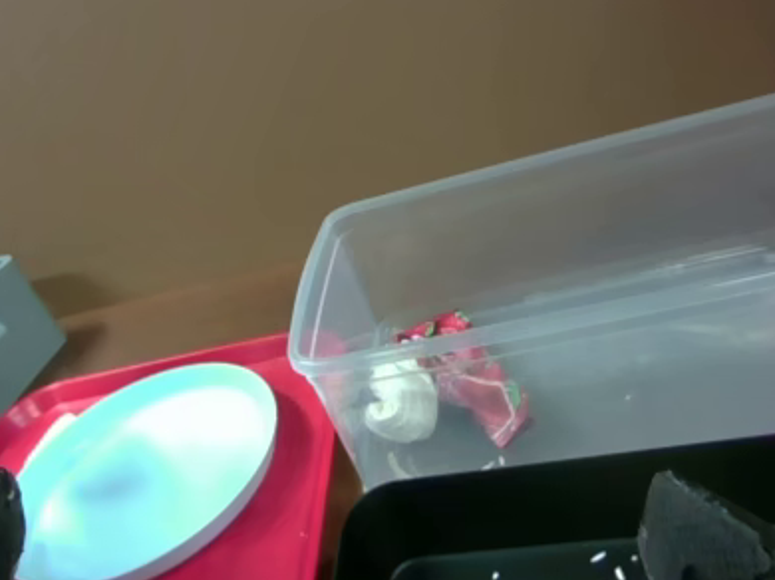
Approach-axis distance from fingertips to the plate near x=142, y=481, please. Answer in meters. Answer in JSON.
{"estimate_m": 0.242}
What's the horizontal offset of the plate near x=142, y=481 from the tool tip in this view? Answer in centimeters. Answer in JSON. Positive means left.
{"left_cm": 12.2}
